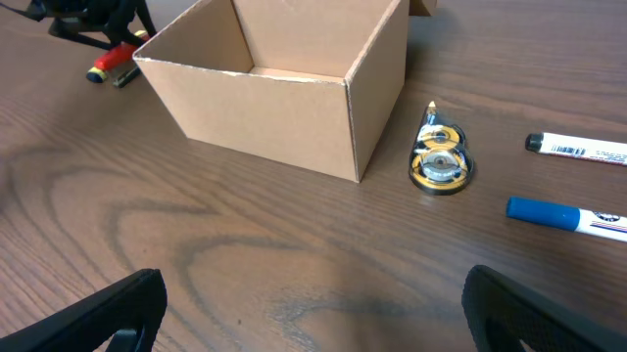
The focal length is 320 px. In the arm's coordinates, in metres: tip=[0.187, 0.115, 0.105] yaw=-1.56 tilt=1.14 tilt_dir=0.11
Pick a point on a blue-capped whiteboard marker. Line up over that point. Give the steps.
Blue-capped whiteboard marker: pixel (566, 218)
Going straight down, the gripper lands: below the picture
Offset right in the picture ≈ 0.144 m
Offset up in the picture ≈ 0.074 m
Picture right, in the arm's axes = (cos(yaw), sin(yaw)) = (cos(-1.56), sin(-1.56)) = (0.011, -1.000)
Picture up, in the arm's axes = (-sin(yaw), cos(yaw)) = (1.000, 0.011)
Move = offset right × picture right + offset up × picture up = 0.144 × (0.011, -1.000) + 0.074 × (1.000, 0.011) = (0.076, -0.143) m
New position = tip + move = (0.187, 0.115) + (0.076, -0.143) = (0.263, -0.028) m
Distance to move = √(0.076² + (-0.143)²) = 0.162 m
Lined up before moving (within 0.02 m)? 0.162 ≥ 0.02, so no
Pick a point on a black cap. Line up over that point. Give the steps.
Black cap: pixel (534, 138)
Going straight down, the gripper lands: below the picture
Offset right in the picture ≈ 0.153 m
Offset up in the picture ≈ 0.144 m
Picture right, in the arm's axes = (cos(yaw), sin(yaw)) = (cos(-1.56), sin(-1.56)) = (0.011, -1.000)
Picture up, in the arm's axes = (-sin(yaw), cos(yaw)) = (1.000, 0.011)
Move = offset right × picture right + offset up × picture up = 0.153 × (0.011, -1.000) + 0.144 × (1.000, 0.011) = (0.146, -0.151) m
New position = tip + move = (0.187, 0.115) + (0.146, -0.151) = (0.333, -0.036) m
Distance to move = √(0.146² + (-0.151)²) = 0.210 m
Lined up before moving (within 0.02 m)? 0.210 ≥ 0.02, so no
